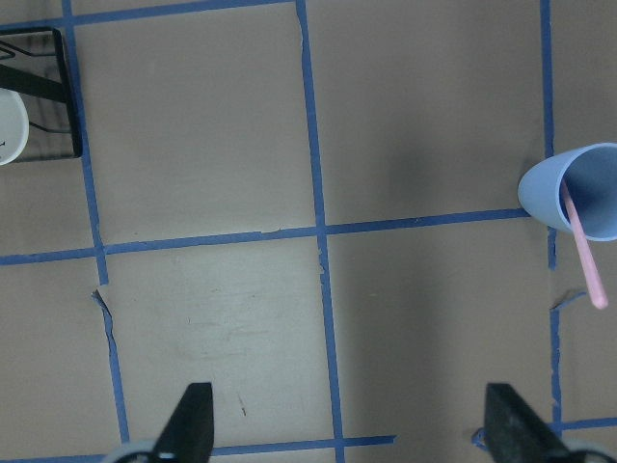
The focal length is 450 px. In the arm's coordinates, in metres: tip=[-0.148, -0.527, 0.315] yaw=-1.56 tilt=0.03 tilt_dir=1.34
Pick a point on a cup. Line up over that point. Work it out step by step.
Cup: at (544, 188)
Where the gripper would land: (333, 258)
Offset right in the picture ≈ 0.183 m
Offset up in the picture ≈ 0.071 m
Picture right, in the arm's axes = (cos(yaw), sin(yaw)) = (cos(-1.56), sin(-1.56)) = (0.011, -1.000)
Picture up, in the arm's axes = (-sin(yaw), cos(yaw)) = (1.000, 0.011)
Move = offset right × picture right + offset up × picture up = 0.183 × (0.011, -1.000) + 0.071 × (1.000, 0.011) = (0.073, -0.182) m
Target = tip + move = (-0.148, -0.527) + (0.073, -0.182) = (-0.075, -0.709) m
Distance to move = √(0.073² + (-0.182)²) = 0.196 m
Lined up to begin with (within 0.02 m)? 0.196 ≥ 0.02, so no
